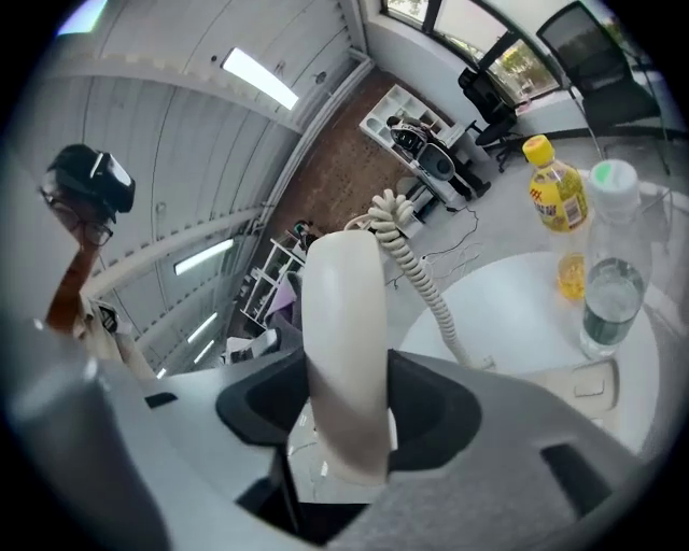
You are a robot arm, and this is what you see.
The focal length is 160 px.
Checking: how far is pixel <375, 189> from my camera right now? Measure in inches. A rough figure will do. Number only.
116
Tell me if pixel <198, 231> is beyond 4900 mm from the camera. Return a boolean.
False
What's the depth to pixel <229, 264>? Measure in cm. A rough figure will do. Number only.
365
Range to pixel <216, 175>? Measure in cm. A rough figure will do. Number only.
178
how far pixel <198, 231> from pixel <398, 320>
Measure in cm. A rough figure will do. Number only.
320
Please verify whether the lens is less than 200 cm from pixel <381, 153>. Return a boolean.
False
